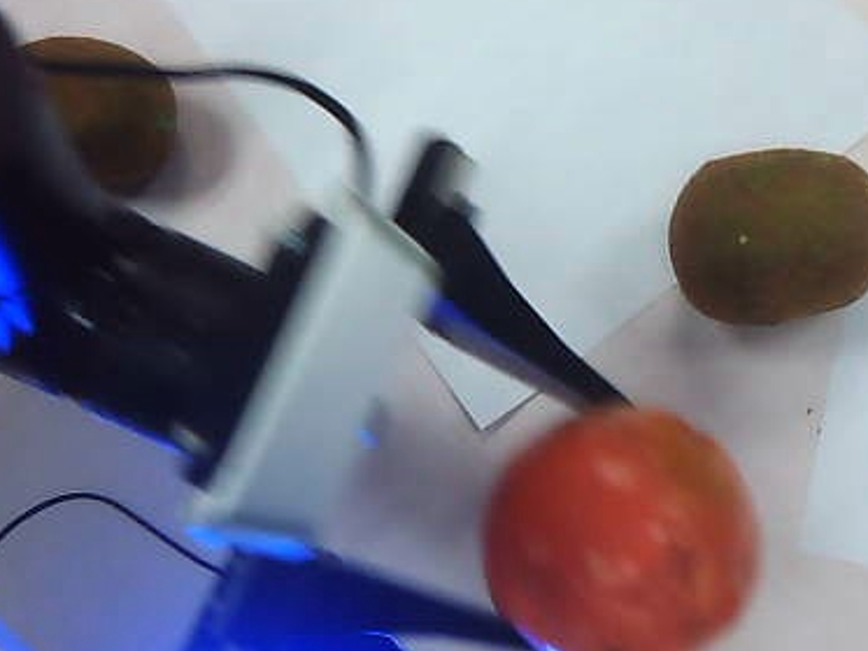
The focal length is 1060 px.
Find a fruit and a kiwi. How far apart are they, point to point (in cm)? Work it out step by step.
Fruit: pixel (624, 535), depth: about 26.6 cm
Kiwi: pixel (773, 231), depth: about 34.5 cm
Difference in the image plane: about 10.6 cm
Depth difference = 34.5 - 26.6 = 7.9 cm
Total distance = sqrt(difference in the image plane^2 + depth difference^2) = sqrt(10.6^2 + 7.9^2) = 13.2 cm
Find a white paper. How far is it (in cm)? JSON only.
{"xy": [603, 33], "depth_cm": 43.1}
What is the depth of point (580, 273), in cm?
41.0
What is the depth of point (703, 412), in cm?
38.7
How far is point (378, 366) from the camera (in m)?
0.210
